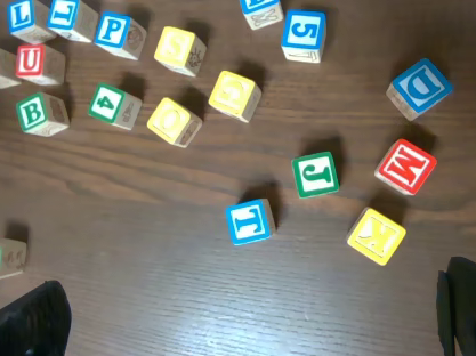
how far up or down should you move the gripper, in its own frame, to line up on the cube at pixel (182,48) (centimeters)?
3.2 centimeters up.

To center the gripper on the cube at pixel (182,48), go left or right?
Left.

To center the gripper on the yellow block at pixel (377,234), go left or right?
Right.

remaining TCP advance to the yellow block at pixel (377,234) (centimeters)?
About 14.5 centimeters.

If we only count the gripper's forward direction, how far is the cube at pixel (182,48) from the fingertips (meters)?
About 0.248 meters.

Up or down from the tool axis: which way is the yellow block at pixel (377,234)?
Down.

